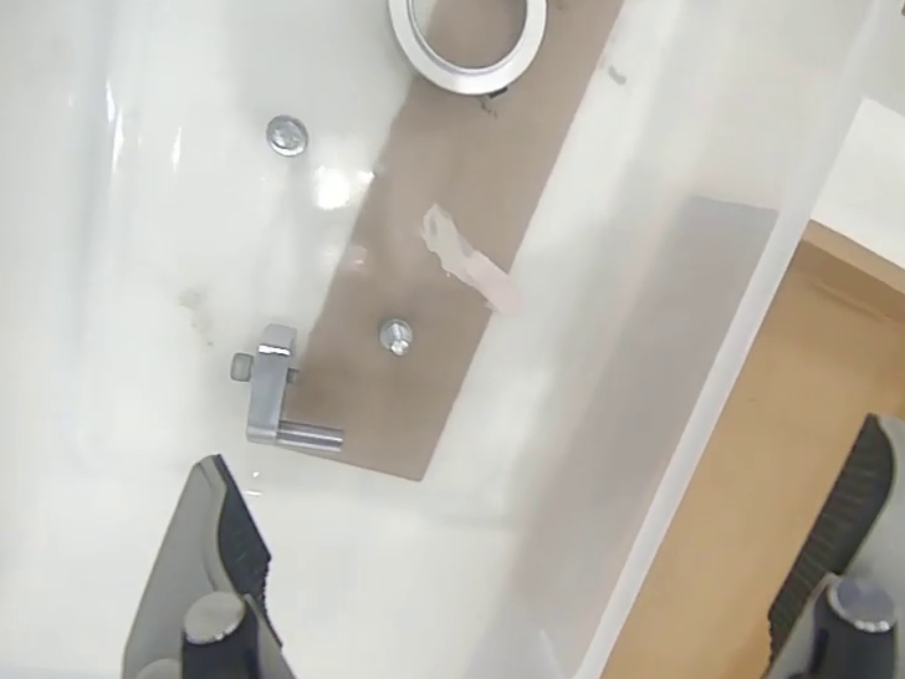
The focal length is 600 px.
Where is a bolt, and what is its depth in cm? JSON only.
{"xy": [289, 137], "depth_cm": 19.1}
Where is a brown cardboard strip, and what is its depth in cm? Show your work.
Pixel: (481, 161)
Edges: (384, 146), (536, 204)
Size in pixels = √((536 − 384)² + (204 − 146)²) = 163 px
True size ≈ 5.9 cm
Distance = focal length × true size ÷ size in pixels = 600 × 5.9 ÷ 163 = 21.7 cm
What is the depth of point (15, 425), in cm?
20.1
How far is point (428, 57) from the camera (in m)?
0.183
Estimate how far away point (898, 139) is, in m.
0.258
